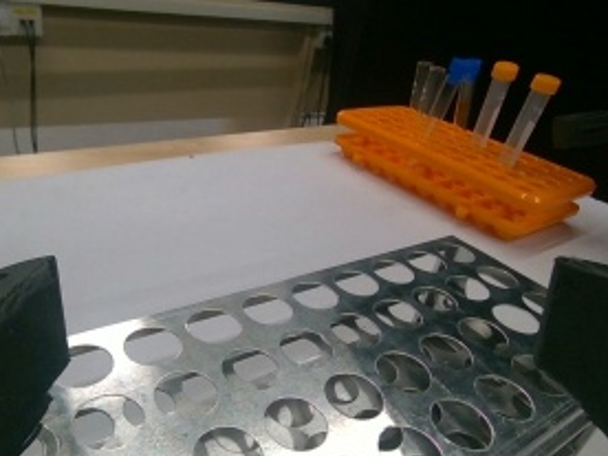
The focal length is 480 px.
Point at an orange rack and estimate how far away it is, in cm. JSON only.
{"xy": [512, 201], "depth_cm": 40.2}
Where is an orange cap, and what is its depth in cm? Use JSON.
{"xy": [507, 69], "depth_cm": 44.0}
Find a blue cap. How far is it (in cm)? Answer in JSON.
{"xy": [463, 69], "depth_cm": 42.9}
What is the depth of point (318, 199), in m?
0.45
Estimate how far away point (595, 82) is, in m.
0.98
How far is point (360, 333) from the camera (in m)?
0.18
